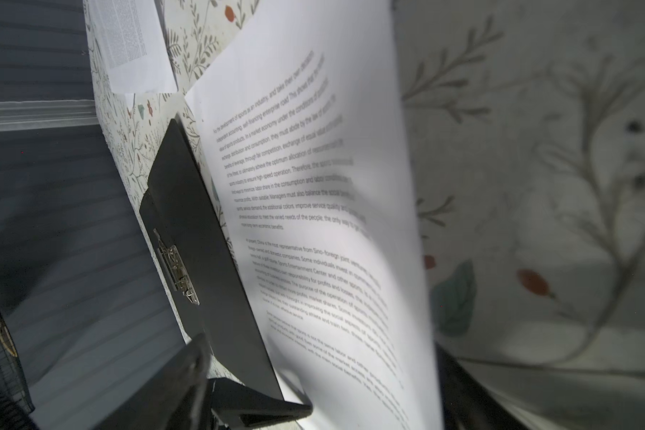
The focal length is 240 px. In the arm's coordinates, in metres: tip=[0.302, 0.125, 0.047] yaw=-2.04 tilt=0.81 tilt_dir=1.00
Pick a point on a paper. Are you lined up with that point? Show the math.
Paper: pixel (295, 105)
Spot straight below the gripper: (366, 296)
Error right in the picture ≈ -0.046 m
Error up in the picture ≈ 0.081 m
Picture right, in the arm's axes = (cos(yaw), sin(yaw)) = (cos(-2.04), sin(-2.04)) = (-0.452, -0.892)
Picture up, in the arm's axes = (-sin(yaw), cos(yaw)) = (0.892, -0.452)
Move = error right * picture right + error up * picture up = -0.046 * (-0.452, -0.892) + 0.081 * (0.892, -0.452) = (0.093, 0.004) m
Target = tip + move = (0.302, 0.125) + (0.093, 0.004) = (0.395, 0.129) m
Distance to move = sqrt(0.093^2 + 0.004^2) = 0.093 m
Lined up (within 0.02 m)? 0.093 >= 0.02, so no
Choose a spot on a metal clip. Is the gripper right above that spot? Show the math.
Metal clip: pixel (168, 254)
Spot straight below the gripper: (366, 296)
Error right in the picture ≈ -0.368 m
Error up in the picture ≈ -0.138 m, after correcting for the viewing angle (in raw pixels, the point is above the landing spot)
Picture right, in the arm's axes = (cos(yaw), sin(yaw)) = (cos(-2.04), sin(-2.04)) = (-0.452, -0.892)
Picture up, in the arm's axes = (-sin(yaw), cos(yaw)) = (0.892, -0.452)
Move = error right * picture right + error up * picture up = -0.368 * (-0.452, -0.892) + (-0.138) * (0.892, -0.452) = (0.043, 0.391) m
Target = tip + move = (0.302, 0.125) + (0.043, 0.391) = (0.345, 0.516) m
Distance to move = sqrt(0.043^2 + 0.391^2) = 0.393 m
Lined up (within 0.02 m)? 0.393 >= 0.02, so no
